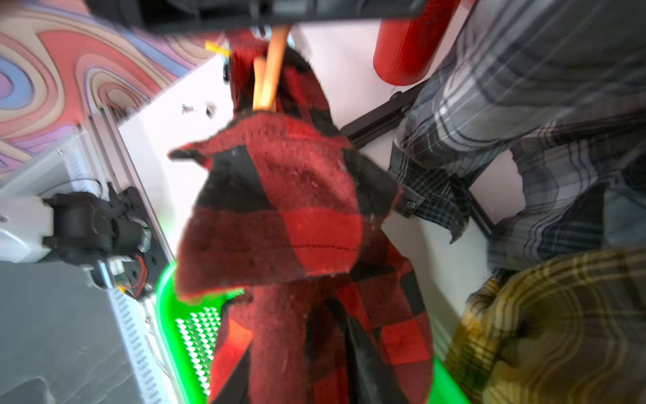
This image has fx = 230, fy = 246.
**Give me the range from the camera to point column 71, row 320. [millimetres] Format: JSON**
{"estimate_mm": 399}

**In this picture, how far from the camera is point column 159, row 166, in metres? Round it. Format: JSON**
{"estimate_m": 0.45}

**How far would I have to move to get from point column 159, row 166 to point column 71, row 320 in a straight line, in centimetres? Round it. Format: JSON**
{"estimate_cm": 29}

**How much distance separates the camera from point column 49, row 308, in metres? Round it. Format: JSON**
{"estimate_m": 0.41}

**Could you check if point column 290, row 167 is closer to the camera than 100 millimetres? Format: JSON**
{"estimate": true}

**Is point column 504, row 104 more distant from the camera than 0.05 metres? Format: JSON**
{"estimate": true}

